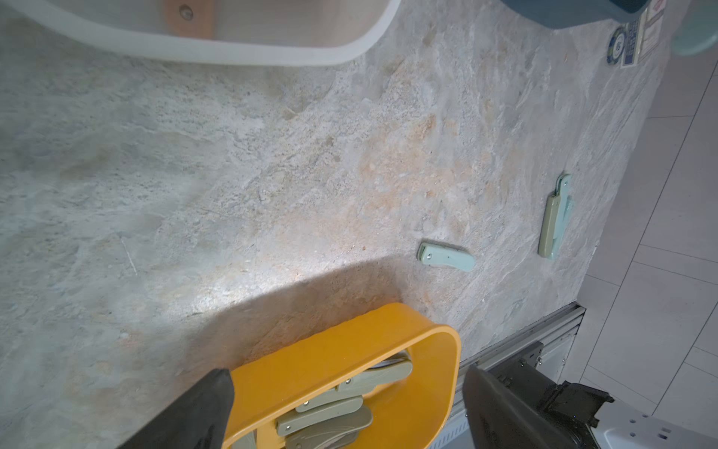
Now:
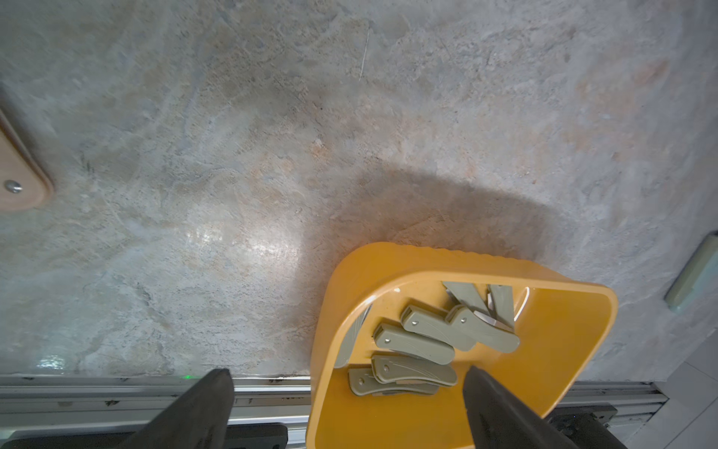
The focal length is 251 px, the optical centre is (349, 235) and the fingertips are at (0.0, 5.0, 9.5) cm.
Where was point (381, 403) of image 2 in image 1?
out of view
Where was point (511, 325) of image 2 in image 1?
[404, 354]
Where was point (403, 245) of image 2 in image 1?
[265, 356]
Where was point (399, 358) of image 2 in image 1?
[308, 430]
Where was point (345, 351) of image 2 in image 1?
out of view
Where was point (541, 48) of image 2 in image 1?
[307, 164]
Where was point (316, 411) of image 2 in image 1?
out of view
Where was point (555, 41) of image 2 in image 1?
[318, 153]
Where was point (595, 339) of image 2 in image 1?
[455, 353]
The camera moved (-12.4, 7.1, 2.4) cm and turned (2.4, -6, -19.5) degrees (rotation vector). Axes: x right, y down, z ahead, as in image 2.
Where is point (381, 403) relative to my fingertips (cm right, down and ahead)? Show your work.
In image 1: out of view, so can't triangulate
Estimated depth ≈ 22.5 cm
Right of the camera ≈ 2.9 cm
Down from the camera ≈ 14.1 cm
From the fingertips = (right, down, depth) - fingertips = (2.9, 14.1, 22.5) - (0.0, 5.0, 9.5) = (2.9, 9.1, 13.0) cm
If I closed now, would that point be between the fingertips? no
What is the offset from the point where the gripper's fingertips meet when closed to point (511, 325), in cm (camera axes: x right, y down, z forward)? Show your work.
In image 1: (404, 354)
Lens distortion: small
Corrected for the turn = (404, 354) rotated by (-2.4, 6, 19.5) degrees = (386, 386)
Parallax in x = 386 - 511 = -125 px
Pixels from centre = 386 - 349 = 37 px
Depth = (focal length × move right - pixels from centre × move ahead) / parallax = (251 × (-12.4) - 37 × 2.4) / (-125) = (-3112.4 - 88.8) / (-125) = -3201.2 / (-125) = 25.6 cm
Right of the camera ≈ 16.6 cm
Down from the camera ≈ 8.6 cm
From the fingertips = (right, down, depth) - fingertips = (16.6, 8.6, 25.6) - (0.0, 5.0, 9.5) = (16.6, 3.6, 16.1) cm
If I closed now, would that point be between the fingertips? no
